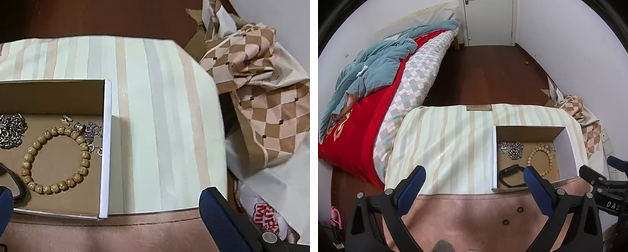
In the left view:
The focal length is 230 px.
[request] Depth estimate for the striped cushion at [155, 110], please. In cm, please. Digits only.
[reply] 26.8
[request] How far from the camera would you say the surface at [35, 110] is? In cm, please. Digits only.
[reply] 23.3
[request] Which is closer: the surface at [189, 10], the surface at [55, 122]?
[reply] surface at [55, 122]
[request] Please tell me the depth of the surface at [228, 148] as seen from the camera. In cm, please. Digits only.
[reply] 67.8
